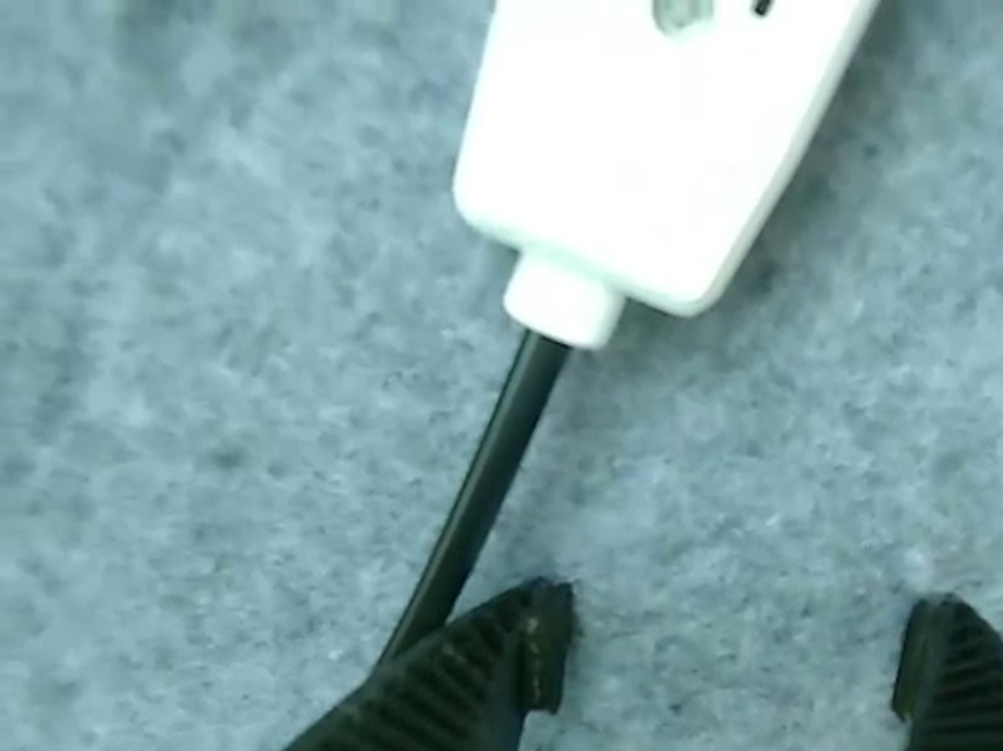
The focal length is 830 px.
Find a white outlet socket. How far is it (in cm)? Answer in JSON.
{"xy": [652, 138], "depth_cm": 10.0}
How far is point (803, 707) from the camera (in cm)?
15.6
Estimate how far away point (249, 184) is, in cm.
13.1
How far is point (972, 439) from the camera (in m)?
0.14
